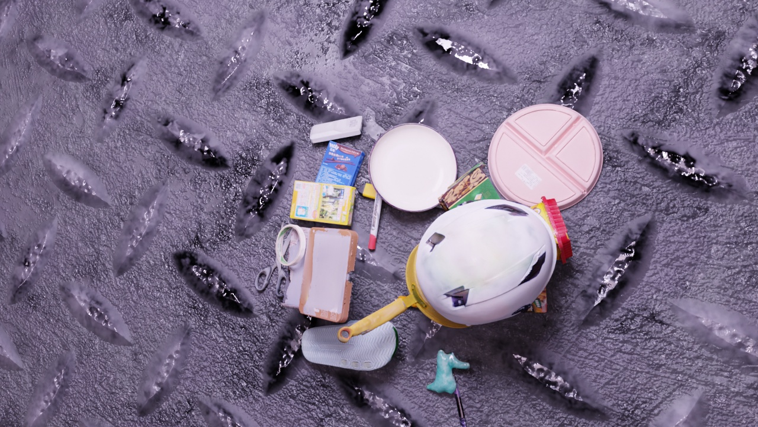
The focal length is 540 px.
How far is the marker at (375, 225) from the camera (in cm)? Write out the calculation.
Edges: (379, 194), (371, 250)
Physical span across the line of sight ~ 12.5 cm
Apparent span = sqrt((379 - 371)**2 + (250 - 194)**2) = 57 px
Depth = focal length * physical span / apparent span = 540 * 12.5 / 57 = 118.4 cm
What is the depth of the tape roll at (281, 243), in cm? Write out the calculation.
Edges: (290, 224), (290, 266)
Physical span across the line of sight ~ 8.7 cm
Apparent span = 266 - 224 = 42 px
Depth = focal length * physical span / apparent span = 540 * 8.7 / 42 = 111.9 cm
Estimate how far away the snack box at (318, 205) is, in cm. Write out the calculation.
Edges: (292, 199), (353, 207)
Physical span across the line of sight ~ 13.9 cm
Apparent span = sqrt((353 - 292)**2 + (207 - 199)**2) = 62 px
Depth = focal length * physical span / apparent span = 540 * 13.9 / 62 = 121.1 cm
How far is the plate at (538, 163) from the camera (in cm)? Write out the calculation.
Edges: (487, 156), (602, 156)
Physical span across the line of sight ~ 23.7 cm
Apparent span = 602 - 487 = 115 px
Depth = focal length * physical span / apparent span = 540 * 23.7 / 115 = 111.3 cm
